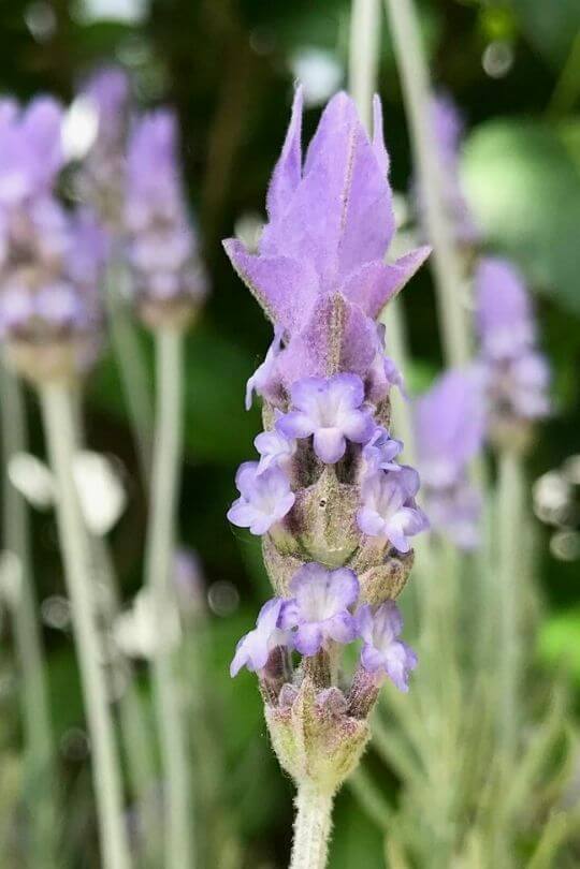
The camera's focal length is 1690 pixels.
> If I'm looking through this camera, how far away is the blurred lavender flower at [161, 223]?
roughly 0.248 meters
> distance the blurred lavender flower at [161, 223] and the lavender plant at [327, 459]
roughly 0.126 meters
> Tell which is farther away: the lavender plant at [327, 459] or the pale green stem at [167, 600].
the pale green stem
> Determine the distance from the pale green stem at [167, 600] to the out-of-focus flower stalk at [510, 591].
roughly 0.053 meters
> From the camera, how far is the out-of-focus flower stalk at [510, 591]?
roughly 0.218 meters
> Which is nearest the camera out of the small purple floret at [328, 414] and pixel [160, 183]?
the small purple floret at [328, 414]
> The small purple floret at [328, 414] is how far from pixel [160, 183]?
roughly 0.123 meters
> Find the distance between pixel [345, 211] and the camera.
roughly 0.129 meters
